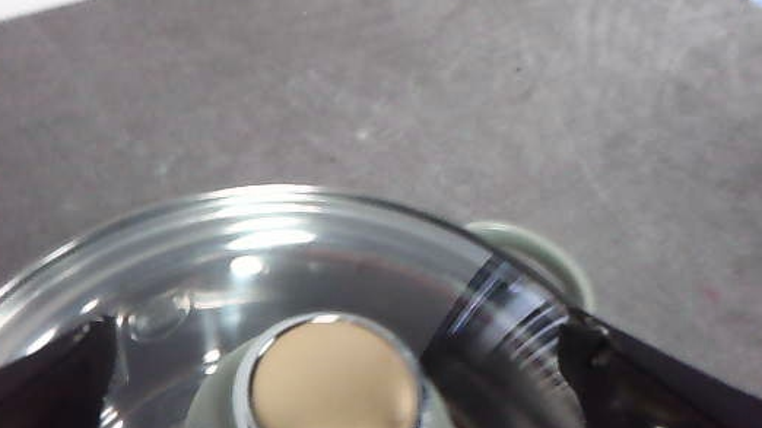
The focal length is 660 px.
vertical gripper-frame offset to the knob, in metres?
Down: 0.025m.

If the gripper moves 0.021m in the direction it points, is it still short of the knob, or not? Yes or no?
No.

